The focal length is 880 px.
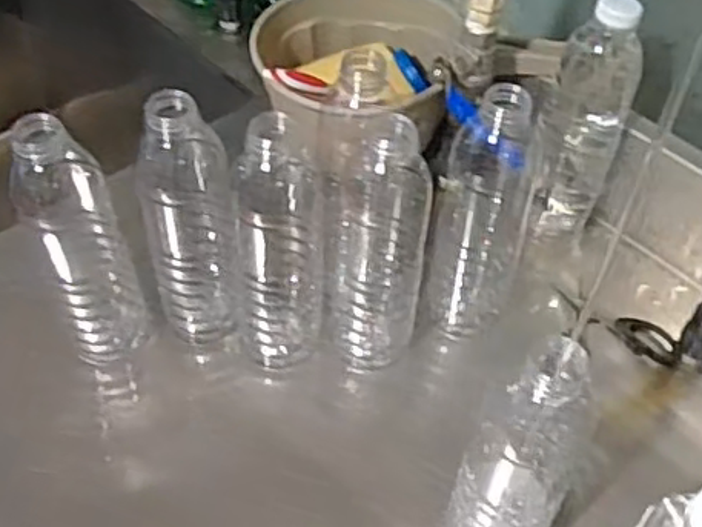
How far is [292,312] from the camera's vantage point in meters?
0.659

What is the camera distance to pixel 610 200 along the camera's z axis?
744 mm

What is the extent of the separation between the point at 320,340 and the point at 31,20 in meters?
0.840

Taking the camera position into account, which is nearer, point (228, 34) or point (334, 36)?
point (334, 36)

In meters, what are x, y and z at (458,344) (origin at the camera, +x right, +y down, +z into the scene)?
(0.086, 0.065, 0.707)

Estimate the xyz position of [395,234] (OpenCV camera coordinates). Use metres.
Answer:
(0.031, -0.020, 0.615)

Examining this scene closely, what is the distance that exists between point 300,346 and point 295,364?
0.049 feet

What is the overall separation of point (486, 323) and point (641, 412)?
0.434 feet

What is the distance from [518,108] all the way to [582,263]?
229 mm

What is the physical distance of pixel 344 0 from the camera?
811 millimetres

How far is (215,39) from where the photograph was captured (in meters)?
0.947

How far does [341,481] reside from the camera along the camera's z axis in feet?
2.143

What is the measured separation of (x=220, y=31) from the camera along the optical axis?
934 millimetres

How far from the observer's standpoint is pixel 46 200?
1.793 feet

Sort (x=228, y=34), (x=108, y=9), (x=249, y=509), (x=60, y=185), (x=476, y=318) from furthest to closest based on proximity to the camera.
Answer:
(x=108, y=9) > (x=228, y=34) > (x=476, y=318) > (x=249, y=509) > (x=60, y=185)

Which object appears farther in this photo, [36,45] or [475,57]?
[36,45]

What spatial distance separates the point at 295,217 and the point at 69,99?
0.935 meters

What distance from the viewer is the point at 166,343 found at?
68.4 cm

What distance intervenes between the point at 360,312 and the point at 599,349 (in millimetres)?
190

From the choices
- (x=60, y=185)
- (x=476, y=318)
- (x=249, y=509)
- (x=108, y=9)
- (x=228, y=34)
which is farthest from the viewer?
(x=108, y=9)

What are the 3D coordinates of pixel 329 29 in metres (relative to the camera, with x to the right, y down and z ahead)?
(-0.020, -0.216, 0.818)

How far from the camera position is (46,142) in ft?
1.710

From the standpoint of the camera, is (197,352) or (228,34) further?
(228,34)
